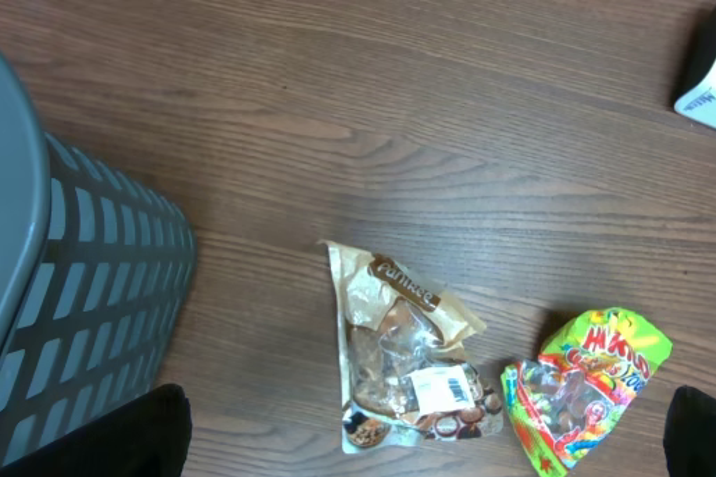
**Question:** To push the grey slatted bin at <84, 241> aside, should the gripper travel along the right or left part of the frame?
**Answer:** left

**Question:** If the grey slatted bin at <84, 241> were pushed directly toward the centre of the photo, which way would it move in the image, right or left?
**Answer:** right

